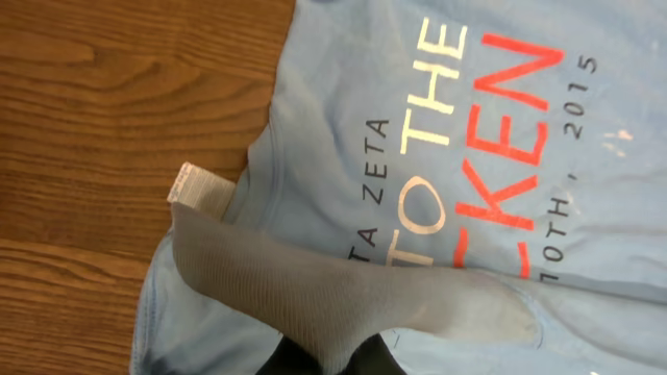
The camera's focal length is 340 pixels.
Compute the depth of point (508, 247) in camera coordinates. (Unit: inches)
Around 9.0 in.
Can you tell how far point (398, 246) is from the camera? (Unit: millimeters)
Around 219 mm.
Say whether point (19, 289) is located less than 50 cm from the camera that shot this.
Yes.
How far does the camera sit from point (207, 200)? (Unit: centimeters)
Around 20.9 cm.
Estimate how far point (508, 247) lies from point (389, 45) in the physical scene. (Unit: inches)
Around 6.3 in.
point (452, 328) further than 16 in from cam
No.
